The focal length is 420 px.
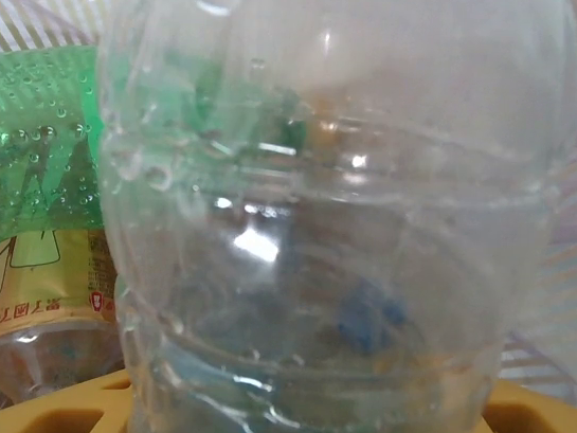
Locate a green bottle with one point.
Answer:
[17, 157]

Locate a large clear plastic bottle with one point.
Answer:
[334, 220]

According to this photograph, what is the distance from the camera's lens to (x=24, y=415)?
0.065 metres

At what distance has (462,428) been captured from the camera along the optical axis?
0.207ft

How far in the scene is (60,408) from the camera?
6.9 centimetres

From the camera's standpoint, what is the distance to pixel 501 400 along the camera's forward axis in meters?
0.071

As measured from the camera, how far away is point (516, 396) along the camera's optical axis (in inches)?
2.82

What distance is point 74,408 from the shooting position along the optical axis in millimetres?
69

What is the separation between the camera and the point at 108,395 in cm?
7.2

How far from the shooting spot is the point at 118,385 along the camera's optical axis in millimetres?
77

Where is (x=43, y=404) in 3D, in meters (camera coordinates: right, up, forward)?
(-0.042, -0.032, 0.069)
